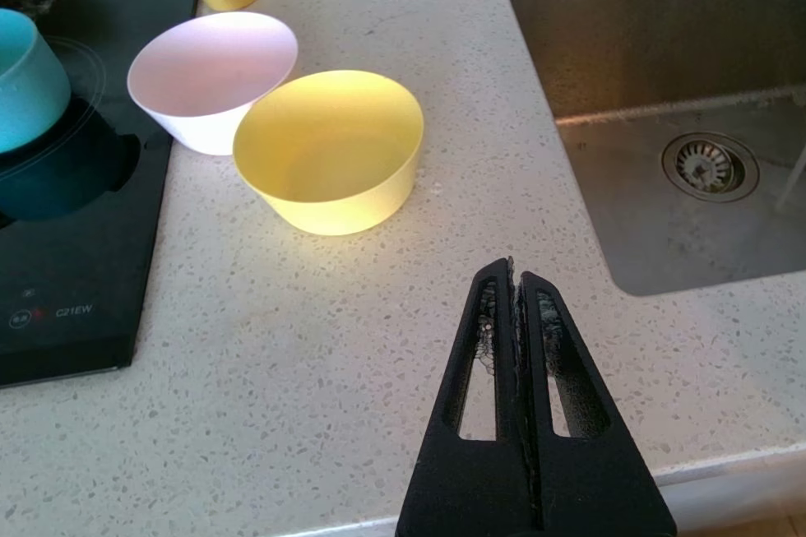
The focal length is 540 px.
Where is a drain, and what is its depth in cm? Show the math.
Location: (707, 163)
Edge pixels: (663, 167), (757, 167)
Span in pixels = 757 - 663 = 94 px
Real span ≈ 11.4 cm
Distance from the camera = focal length * real span / span in pixels = 540 * 11.4 / 94 = 65.5 cm
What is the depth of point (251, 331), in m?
0.321
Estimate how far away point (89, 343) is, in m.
0.318
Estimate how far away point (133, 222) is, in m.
0.367
